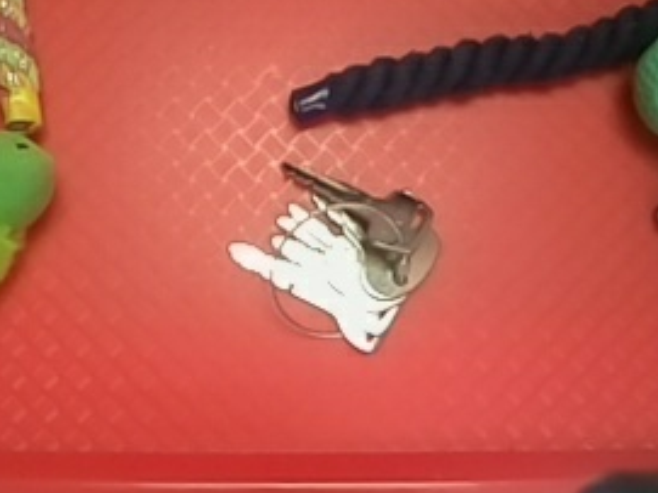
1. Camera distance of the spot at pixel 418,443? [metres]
0.282 metres
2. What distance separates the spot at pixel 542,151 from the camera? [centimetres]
30.2 centimetres
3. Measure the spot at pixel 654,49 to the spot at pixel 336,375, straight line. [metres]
0.160 metres
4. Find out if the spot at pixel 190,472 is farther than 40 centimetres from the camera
No
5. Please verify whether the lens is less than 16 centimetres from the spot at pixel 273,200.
No
